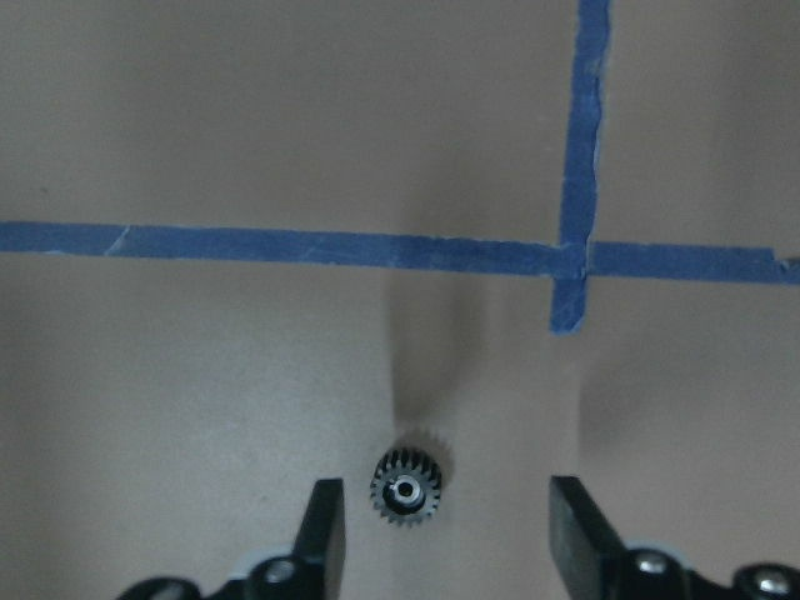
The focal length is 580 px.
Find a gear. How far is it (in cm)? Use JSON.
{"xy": [406, 480], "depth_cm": 18.1}
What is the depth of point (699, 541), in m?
0.18
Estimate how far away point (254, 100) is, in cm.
17.1
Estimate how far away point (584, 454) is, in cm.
17.9
